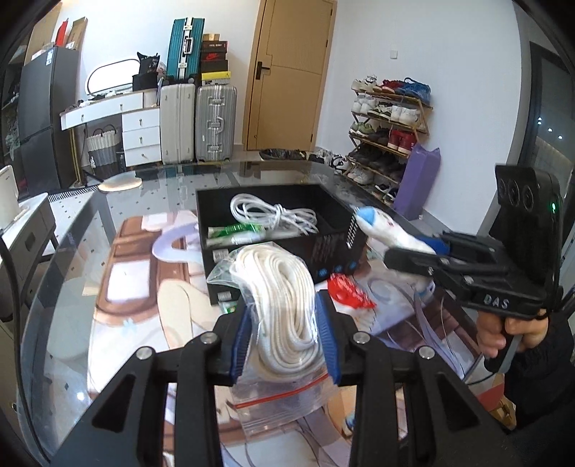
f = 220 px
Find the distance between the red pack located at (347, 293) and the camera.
0.211 meters
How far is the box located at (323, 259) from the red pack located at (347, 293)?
0.043 meters
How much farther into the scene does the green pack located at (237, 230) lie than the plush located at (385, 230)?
0.063 meters
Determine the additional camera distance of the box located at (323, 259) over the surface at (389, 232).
0.061 meters
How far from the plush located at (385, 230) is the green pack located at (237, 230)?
0.143 meters
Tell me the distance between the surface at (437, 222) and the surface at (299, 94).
1.966 meters
